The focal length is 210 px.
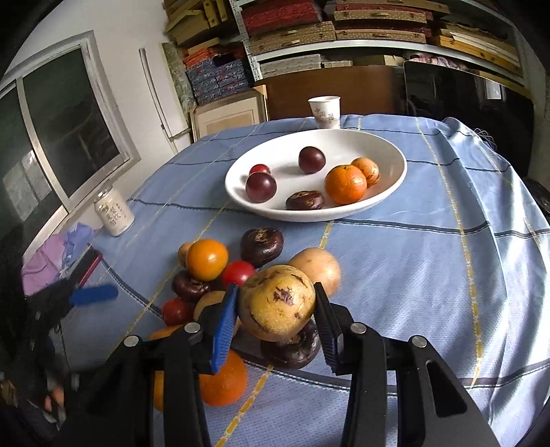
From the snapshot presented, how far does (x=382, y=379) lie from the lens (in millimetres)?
49

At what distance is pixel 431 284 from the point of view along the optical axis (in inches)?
5.78

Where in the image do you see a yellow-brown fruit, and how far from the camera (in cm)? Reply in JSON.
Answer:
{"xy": [277, 303], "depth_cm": 9.5}

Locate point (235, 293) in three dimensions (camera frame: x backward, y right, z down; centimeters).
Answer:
(-11.0, -2.2, 3.2)

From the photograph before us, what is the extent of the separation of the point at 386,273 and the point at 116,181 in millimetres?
1494

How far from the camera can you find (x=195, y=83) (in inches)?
51.34

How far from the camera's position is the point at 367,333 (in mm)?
73

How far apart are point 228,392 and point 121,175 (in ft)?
4.836

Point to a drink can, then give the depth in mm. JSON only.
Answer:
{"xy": [113, 215], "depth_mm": 316}

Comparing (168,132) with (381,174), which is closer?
(381,174)

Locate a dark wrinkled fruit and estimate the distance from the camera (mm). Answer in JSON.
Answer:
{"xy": [292, 347], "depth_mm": 126}

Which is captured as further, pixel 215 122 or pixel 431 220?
pixel 215 122

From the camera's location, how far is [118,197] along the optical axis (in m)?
0.324

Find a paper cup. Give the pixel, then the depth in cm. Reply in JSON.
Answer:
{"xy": [325, 112], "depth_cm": 40.5}

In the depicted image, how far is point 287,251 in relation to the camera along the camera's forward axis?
0.712 ft

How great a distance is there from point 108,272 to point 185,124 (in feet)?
5.155

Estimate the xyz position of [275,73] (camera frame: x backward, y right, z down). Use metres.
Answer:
(-1.088, -0.010, -1.052)

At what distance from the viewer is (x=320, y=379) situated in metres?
0.122

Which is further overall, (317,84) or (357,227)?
(317,84)

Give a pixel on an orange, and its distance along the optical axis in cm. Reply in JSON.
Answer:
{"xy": [223, 383], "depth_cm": 10.5}

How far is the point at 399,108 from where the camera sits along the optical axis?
914 mm

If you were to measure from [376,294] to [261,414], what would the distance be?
0.131m
